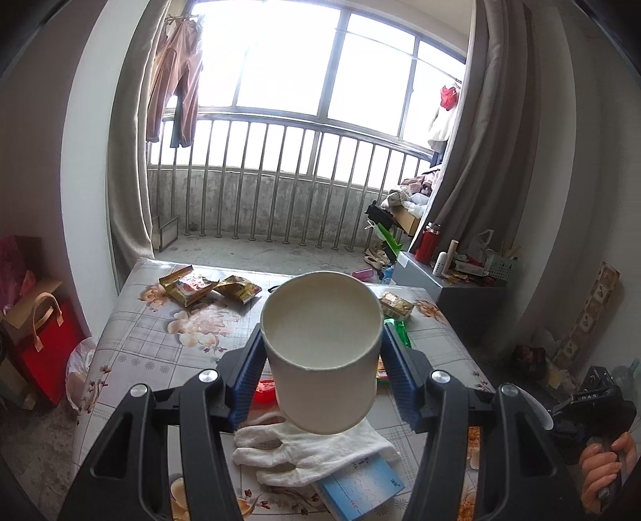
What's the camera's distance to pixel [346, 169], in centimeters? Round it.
It's roughly 195 cm from the lens.
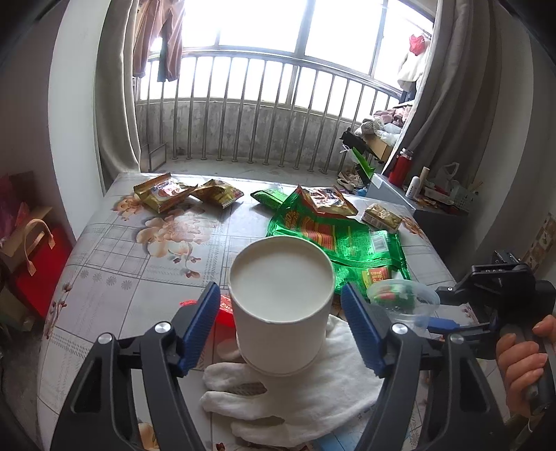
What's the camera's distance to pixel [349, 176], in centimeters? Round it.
It's roughly 197 cm from the lens.
